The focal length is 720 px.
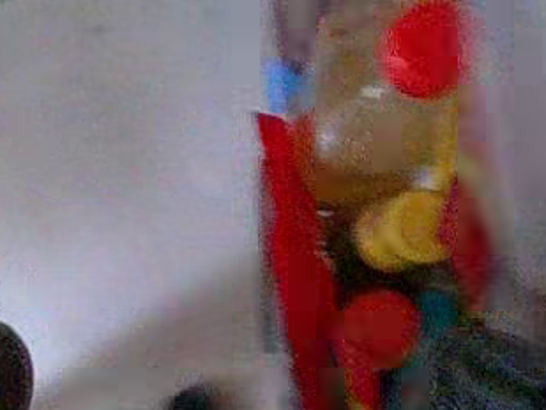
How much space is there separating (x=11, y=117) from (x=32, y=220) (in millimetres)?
96

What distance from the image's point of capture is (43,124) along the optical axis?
25.17 inches

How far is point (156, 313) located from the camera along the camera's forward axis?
63.0 centimetres

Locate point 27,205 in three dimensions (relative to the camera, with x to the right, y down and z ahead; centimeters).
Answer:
(-22.3, 0.0, 63.1)

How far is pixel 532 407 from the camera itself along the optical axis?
0.077m

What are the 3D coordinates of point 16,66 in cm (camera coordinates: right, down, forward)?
(-23.3, -12.7, 64.2)

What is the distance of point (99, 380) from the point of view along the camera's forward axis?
24.43 inches

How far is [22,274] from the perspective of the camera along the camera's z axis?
62.4 cm

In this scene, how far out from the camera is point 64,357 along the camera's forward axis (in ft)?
2.033

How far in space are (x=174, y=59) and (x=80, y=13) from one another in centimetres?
9.6

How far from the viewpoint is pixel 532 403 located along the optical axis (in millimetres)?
77

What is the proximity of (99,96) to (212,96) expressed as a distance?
10.2 centimetres

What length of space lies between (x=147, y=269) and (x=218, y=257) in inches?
2.54

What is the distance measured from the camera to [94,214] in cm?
63.6

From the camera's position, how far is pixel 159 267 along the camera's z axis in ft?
2.084

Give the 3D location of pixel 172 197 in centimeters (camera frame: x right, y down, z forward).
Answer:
(-9.1, -0.7, 64.2)
